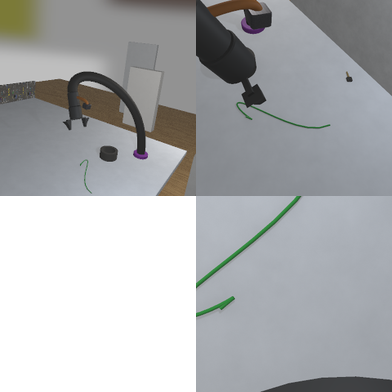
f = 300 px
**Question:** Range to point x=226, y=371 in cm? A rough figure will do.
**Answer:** 35

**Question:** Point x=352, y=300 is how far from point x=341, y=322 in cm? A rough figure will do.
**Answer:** 3

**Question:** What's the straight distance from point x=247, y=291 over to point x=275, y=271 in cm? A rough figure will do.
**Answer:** 4

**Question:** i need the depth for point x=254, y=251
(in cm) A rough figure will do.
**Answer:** 34

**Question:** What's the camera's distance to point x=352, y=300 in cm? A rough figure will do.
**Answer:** 36

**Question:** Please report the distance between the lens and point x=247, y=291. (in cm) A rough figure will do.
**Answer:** 35

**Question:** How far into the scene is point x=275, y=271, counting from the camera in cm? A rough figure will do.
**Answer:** 35

